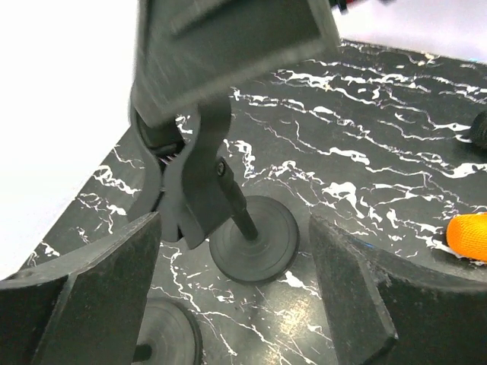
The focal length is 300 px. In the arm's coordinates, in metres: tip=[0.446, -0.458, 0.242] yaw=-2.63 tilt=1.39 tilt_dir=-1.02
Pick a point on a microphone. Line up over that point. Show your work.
Microphone: pixel (467, 228)
Spot straight below the gripper: (276, 294)
Error right in the picture ≈ 0.193 m
Error up in the picture ≈ 0.048 m
Picture right, in the arm's axes = (cos(yaw), sin(yaw)) = (cos(-2.63), sin(-2.63)) = (-0.872, -0.490)
Picture up, in the arm's axes = (-sin(yaw), cos(yaw)) = (0.490, -0.872)
Move = error right × picture right + error up × picture up = 0.193 × (-0.872, -0.490) + 0.048 × (0.490, -0.872) = (-0.145, -0.136) m
New position = tip + move = (0.446, -0.458) + (-0.145, -0.136) = (0.301, -0.594) m
Length of the move = √((-0.145)² + (-0.136)²) = 0.199 m
Lined up already (within 0.02 m)? 0.199 ≥ 0.02, so no
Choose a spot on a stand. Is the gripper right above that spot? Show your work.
Stand: pixel (192, 188)
Spot straight below the gripper: (276, 294)
Error right in the picture ≈ -0.023 m
Error up in the picture ≈ 0.020 m
Picture right, in the arm's axes = (cos(yaw), sin(yaw)) = (cos(-2.63), sin(-2.63)) = (-0.872, -0.490)
Picture up, in the arm's axes = (-sin(yaw), cos(yaw)) = (0.490, -0.872)
Move = error right × picture right + error up × picture up = -0.023 × (-0.872, -0.490) + 0.020 × (0.490, -0.872) = (0.030, -0.006) m
New position = tip + move = (0.446, -0.458) + (0.030, -0.006) = (0.476, -0.464) m
Length of the move = √(0.030² + (-0.006)²) = 0.031 m
Lined up (within 0.02 m)? 0.031 ≥ 0.02, so no
